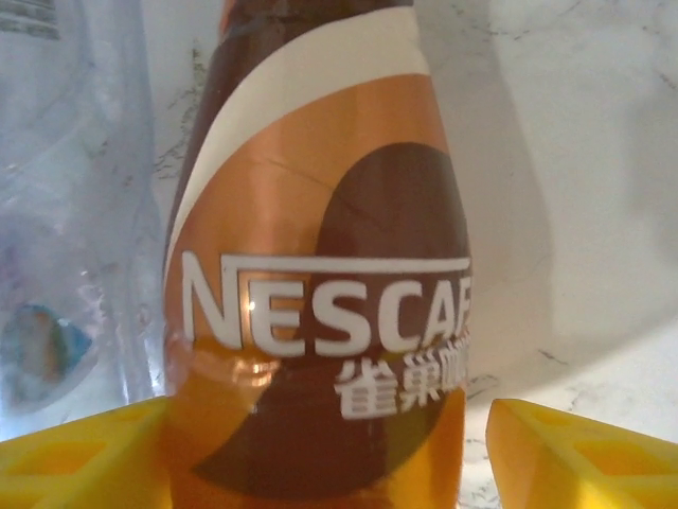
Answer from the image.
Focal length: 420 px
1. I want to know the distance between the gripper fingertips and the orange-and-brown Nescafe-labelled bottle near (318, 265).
About 5.2cm from the orange-and-brown Nescafe-labelled bottle near (318, 265).
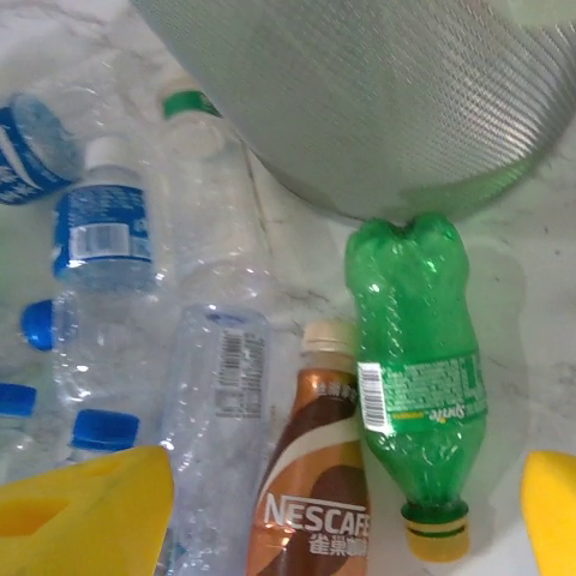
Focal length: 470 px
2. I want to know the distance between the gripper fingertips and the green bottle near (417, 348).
About 12.2cm from the green bottle near (417, 348).
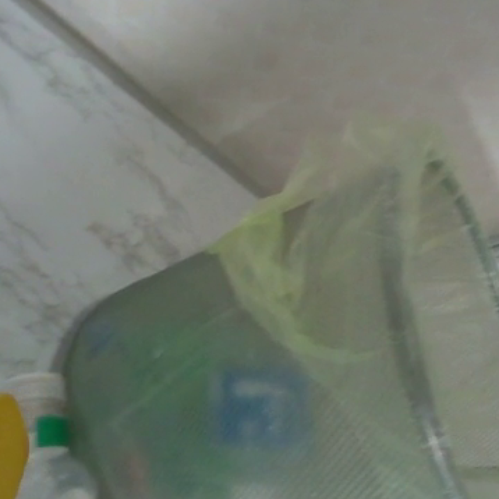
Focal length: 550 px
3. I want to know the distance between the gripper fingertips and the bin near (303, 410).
About 16.7cm from the bin near (303, 410).
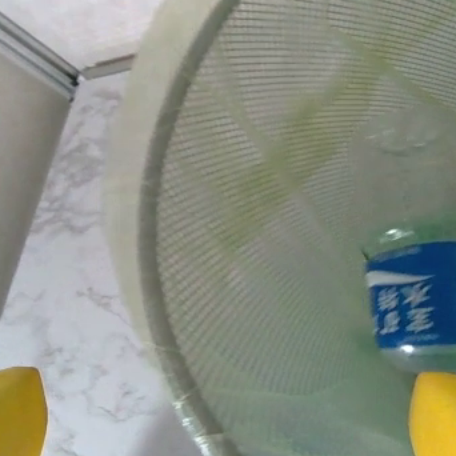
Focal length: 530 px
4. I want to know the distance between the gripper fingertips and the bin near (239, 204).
About 16.3cm from the bin near (239, 204).
